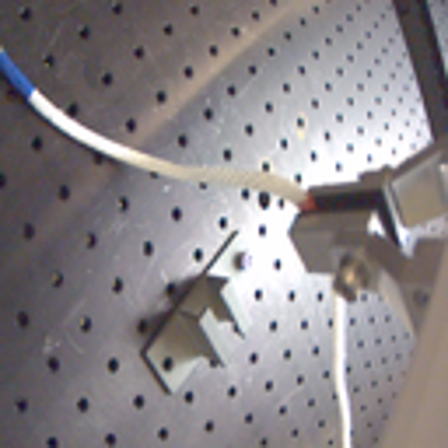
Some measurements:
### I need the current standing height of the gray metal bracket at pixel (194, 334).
The gray metal bracket at pixel (194, 334) rises 29 millimetres from the table.

